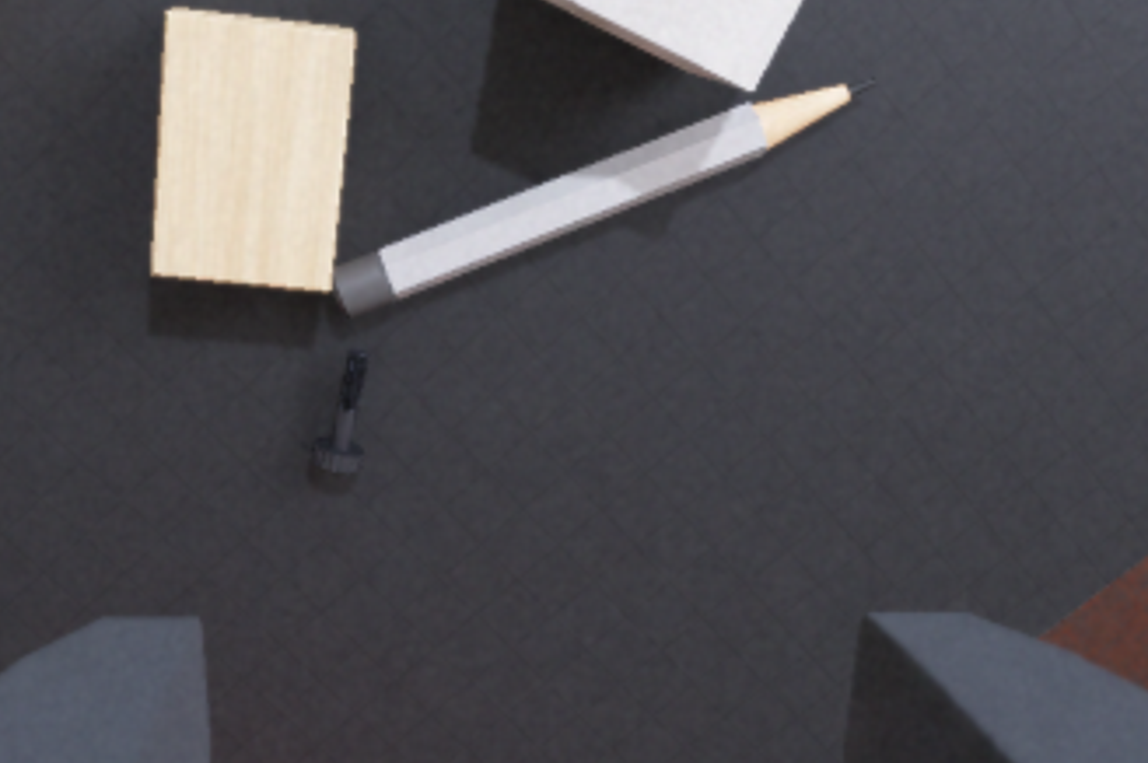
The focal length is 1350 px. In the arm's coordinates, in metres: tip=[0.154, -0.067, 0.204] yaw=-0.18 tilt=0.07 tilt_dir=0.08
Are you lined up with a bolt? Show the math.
Bolt: pixel (341, 442)
Going straight down, the gripper lands at: (409, 305)
Gap right in the image ~ -0.013 m
Gap up in the image ~ -0.023 m
Image right, in the arm's axes = (cos(yaw), sin(yaw)) = (cos(-0.18), sin(-0.18)) = (0.984, -0.179)
Image up, in the arm's axes = (-sin(yaw), cos(yaw)) = (0.179, 0.984)
Move = gap right * image right + gap up * image up = -0.013 * (0.984, -0.179) + (-0.023) * (0.179, 0.984) = (-0.017, -0.020) m
Goal = tip + move = (0.154, -0.067) + (-0.017, -0.020) = (0.137, -0.087) m
Distance to move = sqrt((-0.017)**2 + (-0.020)**2) = 0.026 m
Lined up (within 0.02 m)? 0.026 >= 0.02, so no
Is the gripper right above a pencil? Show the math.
Pencil: pixel (579, 197)
Going straight down, the gripper lands at: (409, 305)
Gap right in the image ~ 0.028 m
Gap up in the image ~ 0.020 m
Image right, in the arm's axes = (cos(yaw), sin(yaw)) = (cos(-0.18), sin(-0.18)) = (0.984, -0.179)
Image up, in the arm's axes = (-sin(yaw), cos(yaw)) = (0.179, 0.984)
Move = gap right * image right + gap up * image up = 0.028 * (0.984, -0.179) + 0.020 * (0.179, 0.984) = (0.031, 0.015) m
Goal = tip + move = (0.154, -0.067) + (0.031, 0.015) = (0.185, -0.052) m
Distance to move = sqrt(0.031**2 + 0.015**2) = 0.034 m
Lined up (within 0.02 m)? 0.034 >= 0.02, so no
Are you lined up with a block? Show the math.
Block: pixel (250, 148)
Going straight down, the gripper lands at: (409, 305)
Gap right in the image ~ -0.027 m
Gap up in the image ~ 0.031 m
Image right, in the arm's axes = (cos(yaw), sin(yaw)) = (cos(-0.18), sin(-0.18)) = (0.984, -0.179)
Image up, in the arm's axes = (-sin(yaw), cos(yaw)) = (0.179, 0.984)
Move = gap right * image right + gap up * image up = -0.027 * (0.984, -0.179) + 0.031 * (0.179, 0.984) = (-0.021, 0.035) m
Goal = tip + move = (0.154, -0.067) + (-0.021, 0.035) = (0.133, -0.032) m
Distance to move = sqrt((-0.021)**2 + 0.035**2) = 0.041 m
Lined up (within 0.02 m)? 0.041 >= 0.02, so no
